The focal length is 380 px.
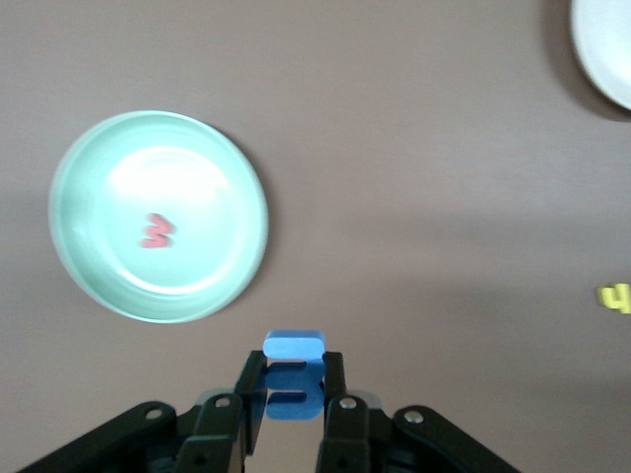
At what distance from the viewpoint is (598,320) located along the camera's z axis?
40.3 cm

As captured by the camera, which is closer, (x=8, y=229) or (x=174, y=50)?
(x=174, y=50)

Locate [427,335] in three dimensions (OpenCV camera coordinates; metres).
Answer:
(0.115, 0.100, 0.403)

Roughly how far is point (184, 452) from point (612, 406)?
50.2 centimetres

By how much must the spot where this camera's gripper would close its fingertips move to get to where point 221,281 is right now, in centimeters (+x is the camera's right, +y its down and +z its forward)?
(-8.6, -2.2, 21.5)

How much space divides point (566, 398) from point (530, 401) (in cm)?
3.9

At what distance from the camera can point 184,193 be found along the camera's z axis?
14.76 inches

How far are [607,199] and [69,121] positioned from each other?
54.2 cm

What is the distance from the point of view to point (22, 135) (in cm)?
37.1

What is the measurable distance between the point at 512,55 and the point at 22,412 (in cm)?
62.7

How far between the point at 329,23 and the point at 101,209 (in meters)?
0.286

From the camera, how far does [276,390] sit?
15.3 cm

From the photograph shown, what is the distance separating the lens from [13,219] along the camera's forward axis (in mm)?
383

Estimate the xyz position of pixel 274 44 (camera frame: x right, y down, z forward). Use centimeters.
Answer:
(-4.2, -18.6, 36.0)

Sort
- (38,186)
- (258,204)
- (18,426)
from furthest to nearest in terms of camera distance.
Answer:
(18,426), (38,186), (258,204)

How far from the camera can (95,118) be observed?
14.52 inches

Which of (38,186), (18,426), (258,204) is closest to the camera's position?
(258,204)

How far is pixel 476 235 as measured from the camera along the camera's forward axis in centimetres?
38.8

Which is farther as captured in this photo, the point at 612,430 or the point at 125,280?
the point at 612,430

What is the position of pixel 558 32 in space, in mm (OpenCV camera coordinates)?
(229, -199, 361)

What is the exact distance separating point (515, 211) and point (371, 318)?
0.183m

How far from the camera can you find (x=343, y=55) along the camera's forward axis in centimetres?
36.2

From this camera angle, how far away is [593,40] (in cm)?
34.8

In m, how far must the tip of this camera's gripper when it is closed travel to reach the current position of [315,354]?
0.029

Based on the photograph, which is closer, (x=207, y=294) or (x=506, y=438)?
(x=207, y=294)

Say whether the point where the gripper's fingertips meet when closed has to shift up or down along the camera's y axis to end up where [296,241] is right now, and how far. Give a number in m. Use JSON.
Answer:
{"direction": "up", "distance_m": 0.061}

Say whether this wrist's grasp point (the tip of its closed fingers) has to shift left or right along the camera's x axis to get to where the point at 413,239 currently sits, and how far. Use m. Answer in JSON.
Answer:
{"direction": "right", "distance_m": 0.107}
